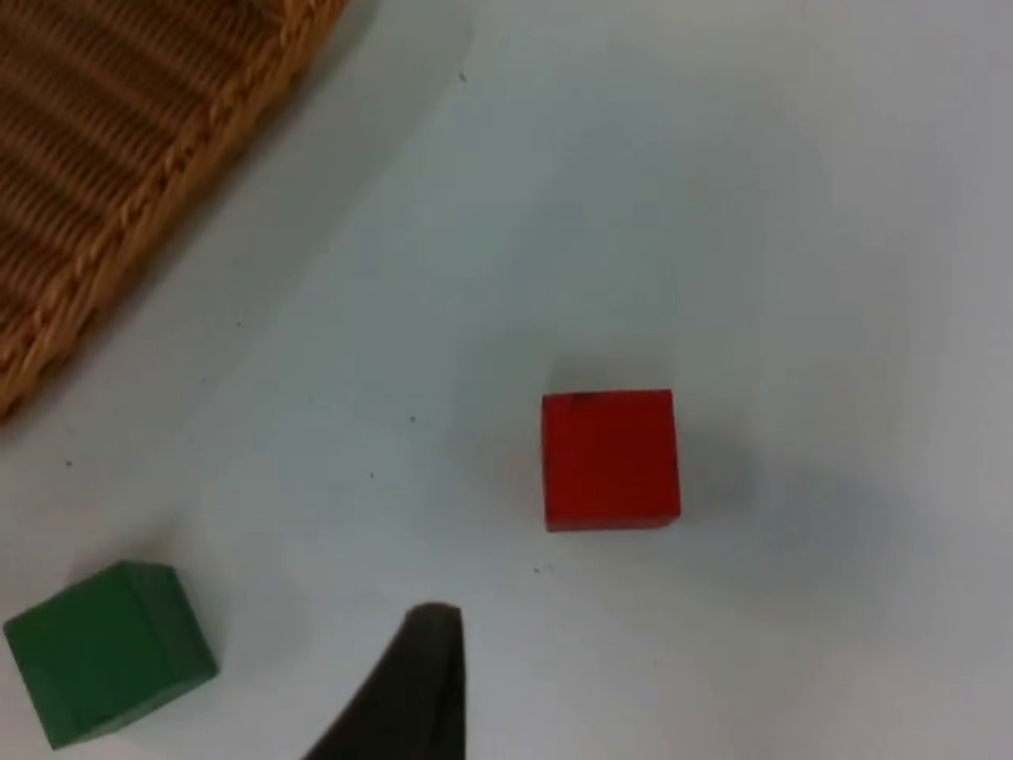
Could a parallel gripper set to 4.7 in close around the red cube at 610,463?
Yes.
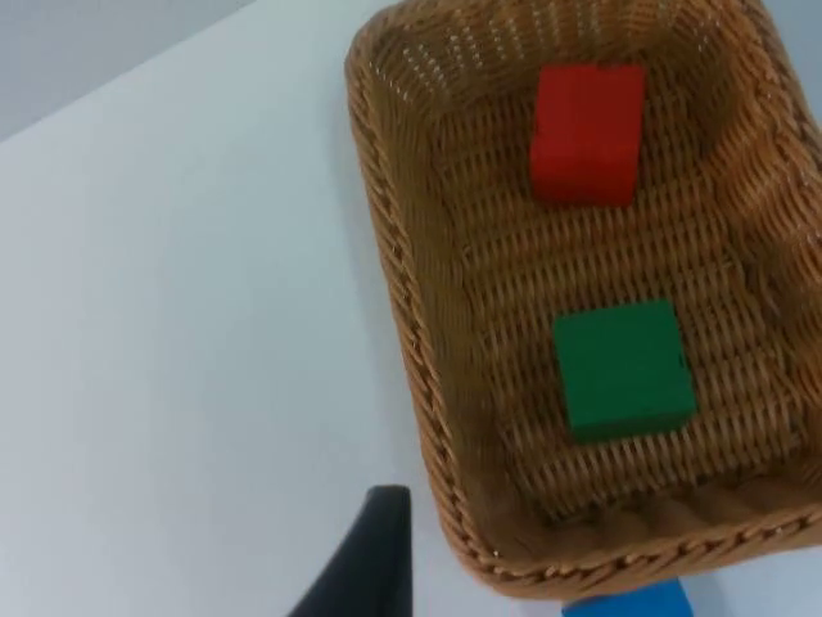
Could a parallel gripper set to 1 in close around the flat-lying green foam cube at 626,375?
No.
